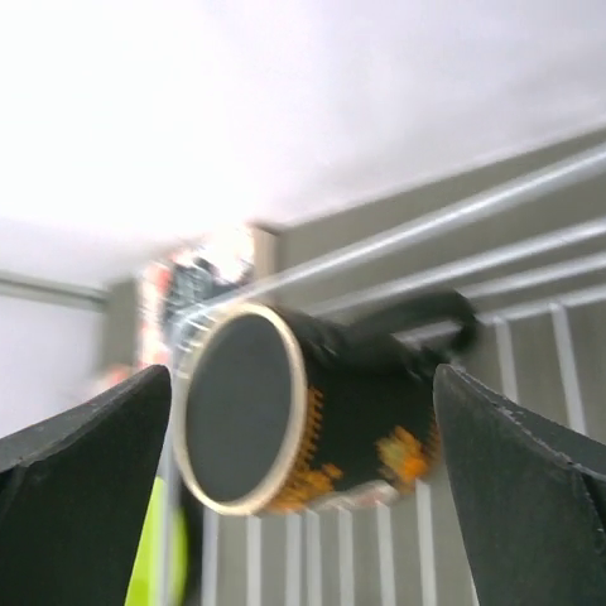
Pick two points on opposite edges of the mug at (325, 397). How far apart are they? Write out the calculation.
Real span ≈ 8.6 cm
Edges: (321, 320), (332, 501)
Apparent span = √((332 - 321)² + (501 - 320)²) = 181 px
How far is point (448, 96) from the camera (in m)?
0.257
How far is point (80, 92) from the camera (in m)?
0.272
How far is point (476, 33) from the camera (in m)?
0.213
